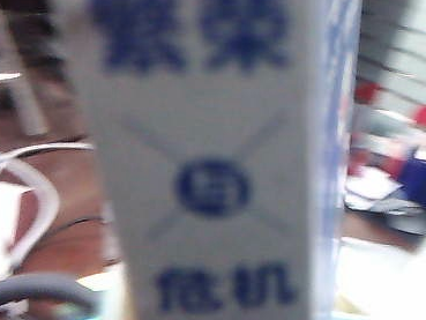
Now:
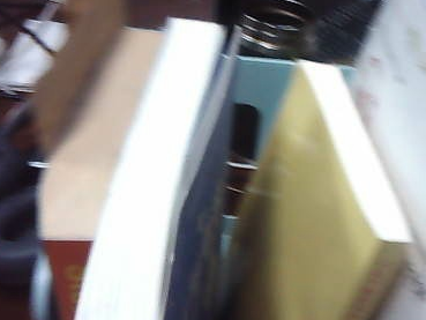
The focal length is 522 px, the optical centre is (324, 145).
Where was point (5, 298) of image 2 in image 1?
out of view
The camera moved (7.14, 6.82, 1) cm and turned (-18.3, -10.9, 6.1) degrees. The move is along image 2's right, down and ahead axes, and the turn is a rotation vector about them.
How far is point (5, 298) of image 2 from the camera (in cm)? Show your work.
Match in image 1: out of view, so can't triangulate
Depth ≈ 36.7 cm
